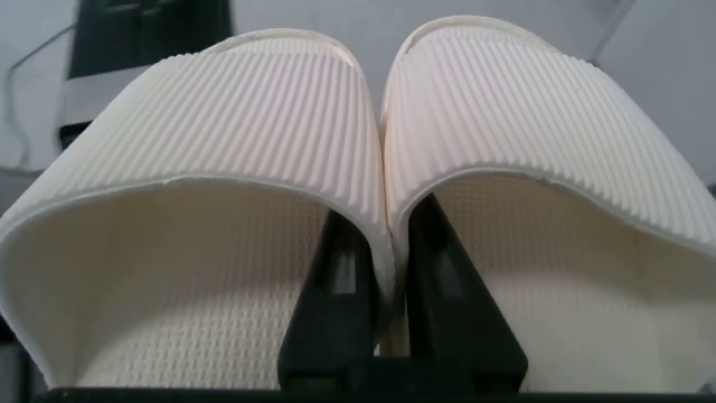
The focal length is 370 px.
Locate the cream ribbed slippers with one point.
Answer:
[280, 123]

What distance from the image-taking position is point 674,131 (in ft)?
1.700

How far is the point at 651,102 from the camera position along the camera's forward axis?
21.43 inches
